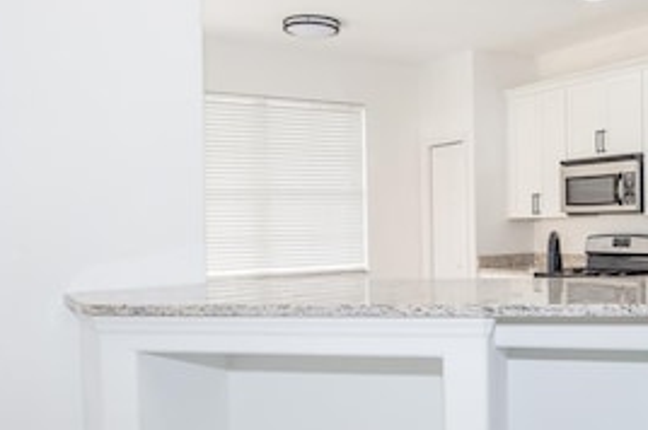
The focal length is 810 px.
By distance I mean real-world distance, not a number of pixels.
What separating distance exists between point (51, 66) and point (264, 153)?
3.56m

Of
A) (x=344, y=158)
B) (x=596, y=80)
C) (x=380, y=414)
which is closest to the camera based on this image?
(x=380, y=414)

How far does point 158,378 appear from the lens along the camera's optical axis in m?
2.51

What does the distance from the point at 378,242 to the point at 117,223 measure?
3.97 metres

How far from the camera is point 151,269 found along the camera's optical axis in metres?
3.00

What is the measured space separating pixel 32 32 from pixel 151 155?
52 centimetres

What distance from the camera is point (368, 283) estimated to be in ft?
9.55

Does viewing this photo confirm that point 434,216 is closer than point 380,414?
No

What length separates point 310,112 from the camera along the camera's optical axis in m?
6.64

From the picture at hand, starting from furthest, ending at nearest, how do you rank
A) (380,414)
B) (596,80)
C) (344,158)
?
(344,158) → (596,80) → (380,414)

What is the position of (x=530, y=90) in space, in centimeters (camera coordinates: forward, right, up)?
(621, 161, 97)

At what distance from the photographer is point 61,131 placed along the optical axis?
9.55 ft

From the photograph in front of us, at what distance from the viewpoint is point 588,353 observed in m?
2.40

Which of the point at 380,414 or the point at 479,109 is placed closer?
the point at 380,414

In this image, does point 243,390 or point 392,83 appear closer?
point 243,390

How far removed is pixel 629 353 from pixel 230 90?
4459 millimetres

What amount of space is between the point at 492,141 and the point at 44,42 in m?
4.19

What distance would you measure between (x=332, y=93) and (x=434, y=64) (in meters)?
0.91

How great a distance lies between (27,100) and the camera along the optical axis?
113 inches

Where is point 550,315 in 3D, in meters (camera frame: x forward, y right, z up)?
(1.94, 0.56, -0.25)

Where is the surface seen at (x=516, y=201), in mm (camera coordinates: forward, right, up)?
(6362, 1550, 110)

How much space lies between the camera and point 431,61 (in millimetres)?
6851

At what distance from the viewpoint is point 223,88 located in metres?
6.26
